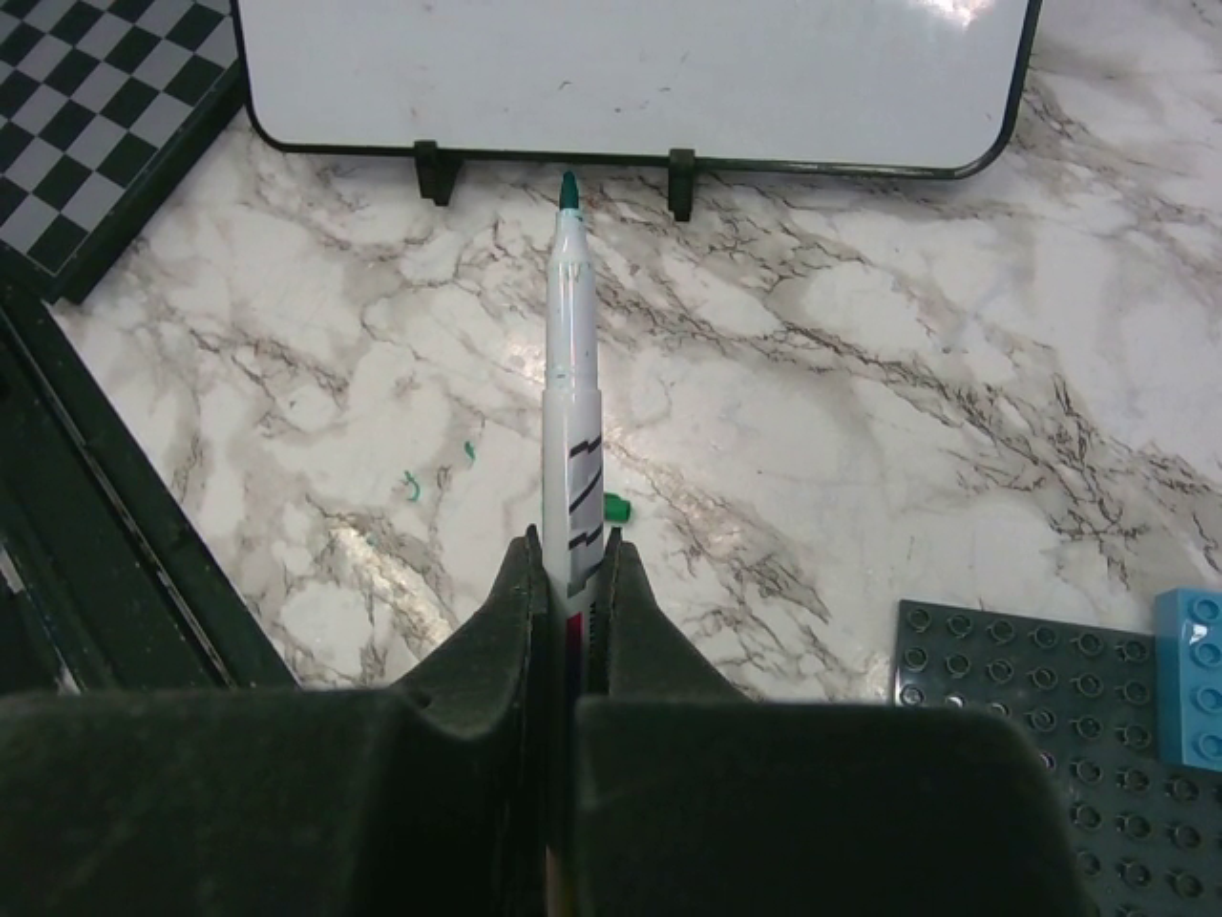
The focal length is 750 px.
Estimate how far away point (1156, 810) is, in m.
0.276
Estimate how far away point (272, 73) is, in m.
0.429
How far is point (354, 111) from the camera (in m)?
0.425
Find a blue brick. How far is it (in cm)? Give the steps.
Pixel: (1186, 612)
Opposite edges: (1188, 589), (1188, 765)
Apparent size = 765 - 589 = 176 px
Physical size ≈ 6.3 cm
Distance from the camera = focal length · physical size / apparent size = 750 · 6.3 / 176 = 26.8 cm
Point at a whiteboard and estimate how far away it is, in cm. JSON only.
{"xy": [881, 85], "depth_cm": 35.2}
